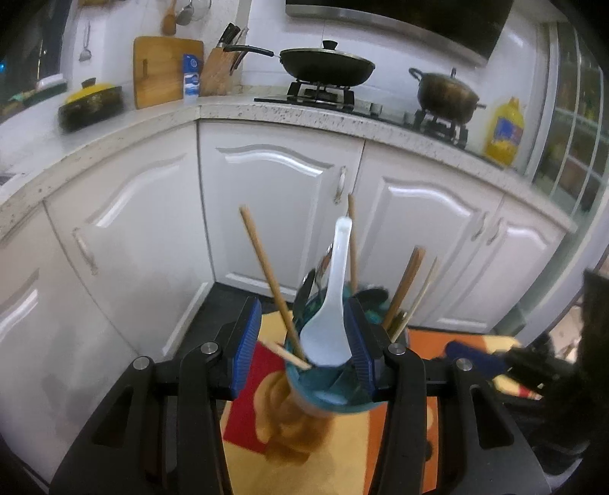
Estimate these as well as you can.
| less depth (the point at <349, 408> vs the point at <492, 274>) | the point at <349, 408> |
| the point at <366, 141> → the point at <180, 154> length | 468 mm |
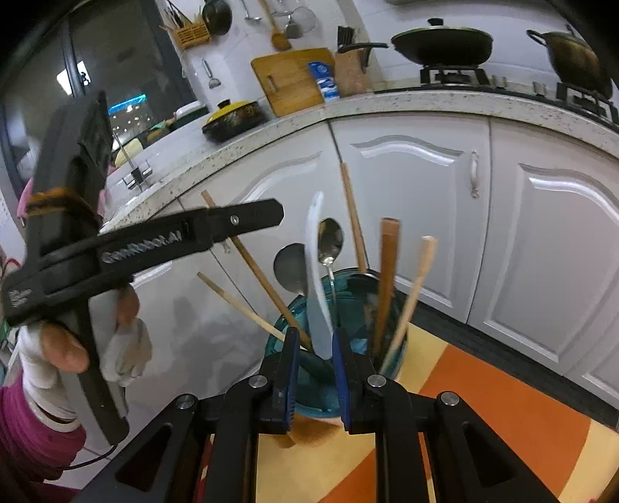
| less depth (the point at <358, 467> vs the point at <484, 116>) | the point at <358, 467> |
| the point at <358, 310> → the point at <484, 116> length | 434 mm |
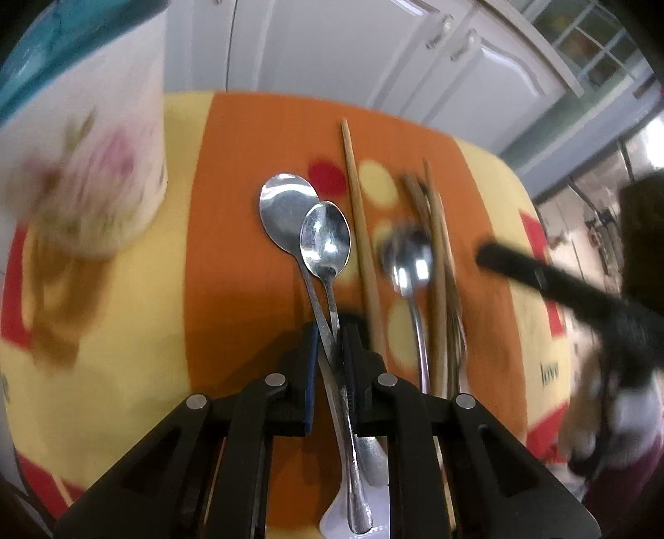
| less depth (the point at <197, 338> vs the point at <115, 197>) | the point at <115, 197> |
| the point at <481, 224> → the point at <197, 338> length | 248 mm |
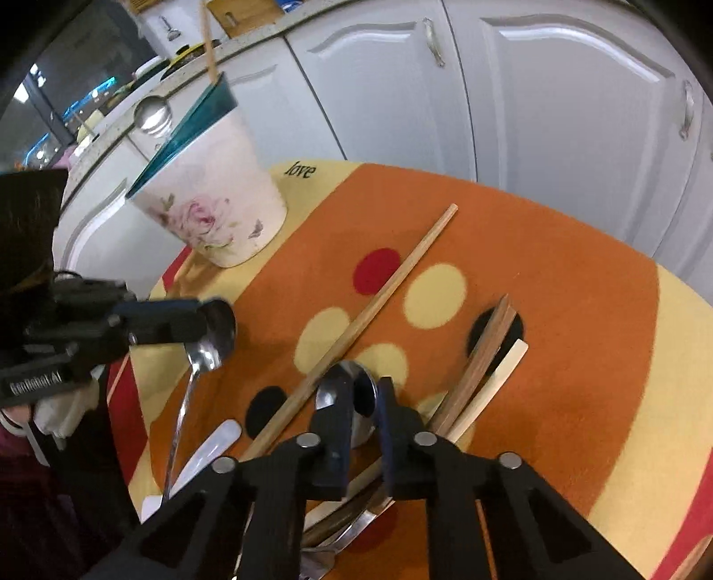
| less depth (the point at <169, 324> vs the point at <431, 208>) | the point at <169, 324> |
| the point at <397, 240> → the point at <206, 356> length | 133 mm |
